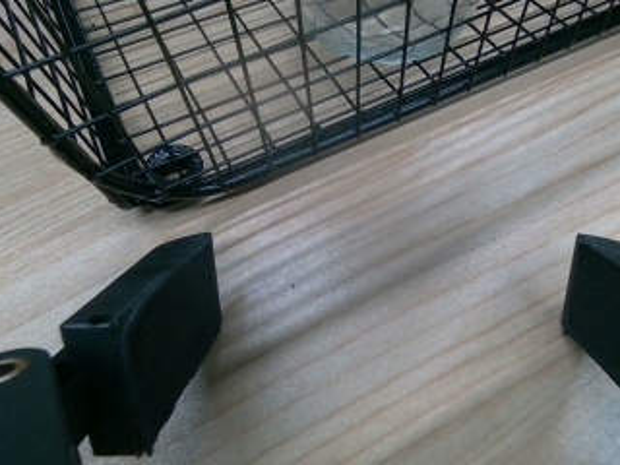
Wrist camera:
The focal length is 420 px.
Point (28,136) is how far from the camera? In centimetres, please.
13.6

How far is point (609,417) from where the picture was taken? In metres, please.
0.085

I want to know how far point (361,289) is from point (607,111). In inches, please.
3.9

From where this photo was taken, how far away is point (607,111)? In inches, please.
4.9

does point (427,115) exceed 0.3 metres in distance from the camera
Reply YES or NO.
NO

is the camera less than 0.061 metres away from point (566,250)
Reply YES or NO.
NO

